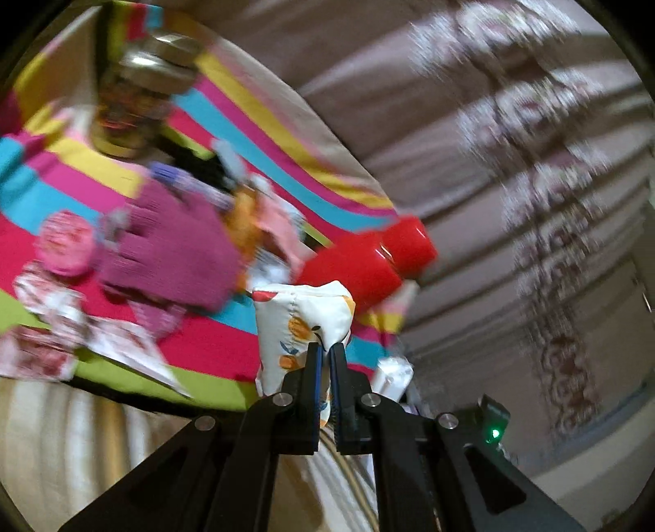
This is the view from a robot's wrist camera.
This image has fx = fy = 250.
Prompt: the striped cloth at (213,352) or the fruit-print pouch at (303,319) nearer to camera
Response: Between the striped cloth at (213,352) and the fruit-print pouch at (303,319), the one closer to the camera is the fruit-print pouch.

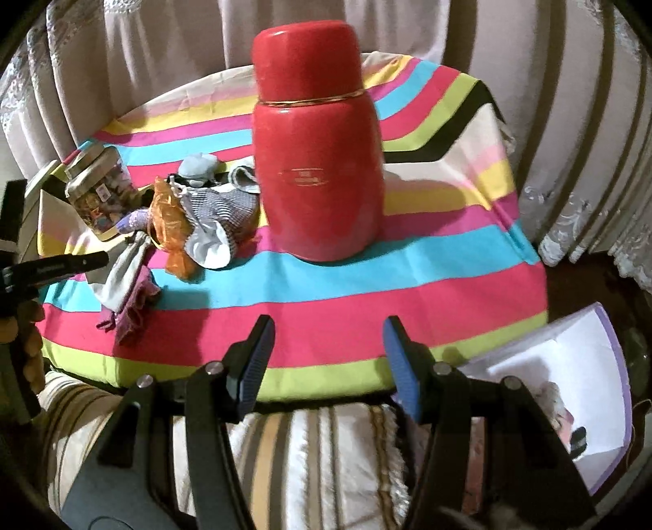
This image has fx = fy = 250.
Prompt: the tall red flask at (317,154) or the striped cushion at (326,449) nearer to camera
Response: Between the tall red flask at (317,154) and the striped cushion at (326,449), the one closer to the camera is the striped cushion.

